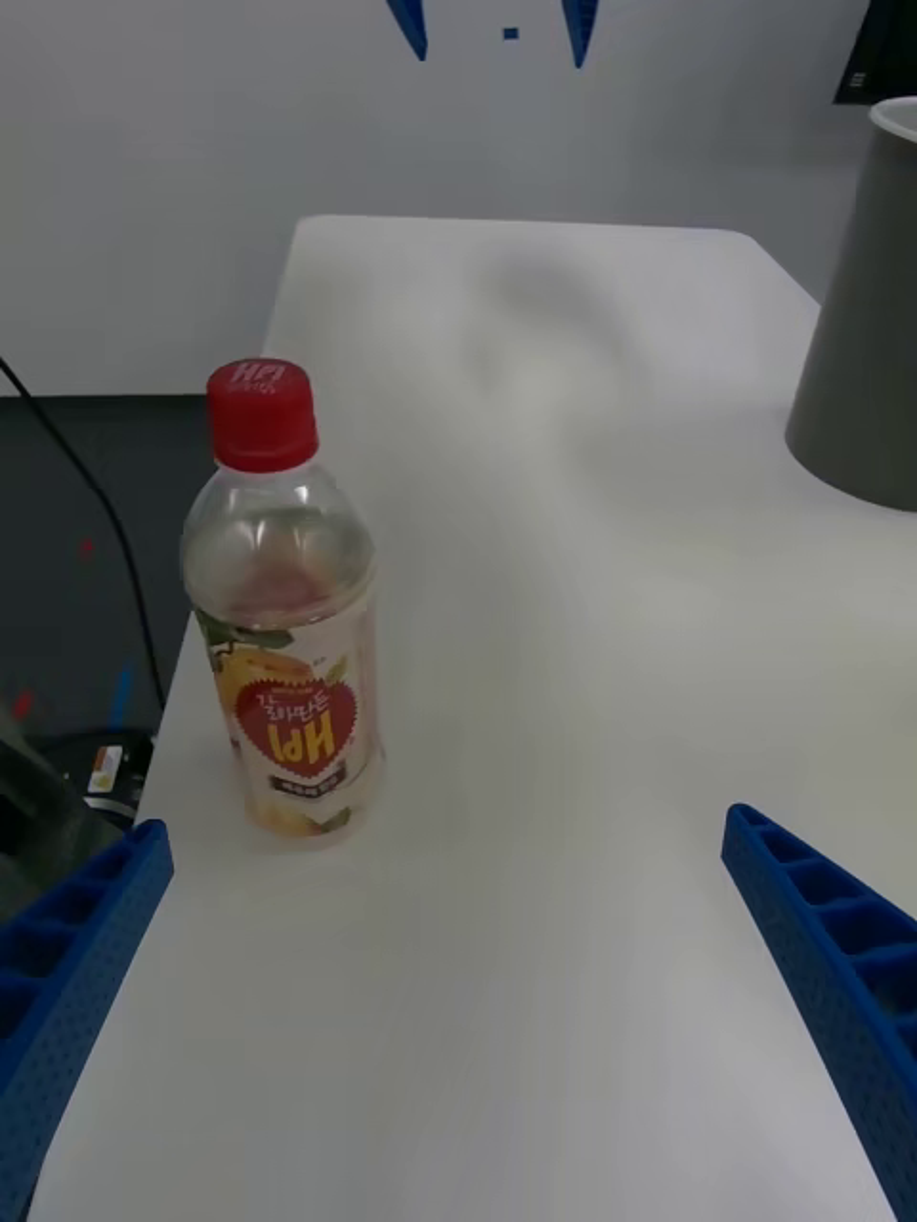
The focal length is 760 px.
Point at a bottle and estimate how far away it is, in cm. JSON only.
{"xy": [277, 579], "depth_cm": 23.6}
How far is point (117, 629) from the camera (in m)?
1.473
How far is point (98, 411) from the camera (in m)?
2.026
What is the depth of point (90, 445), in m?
1.916
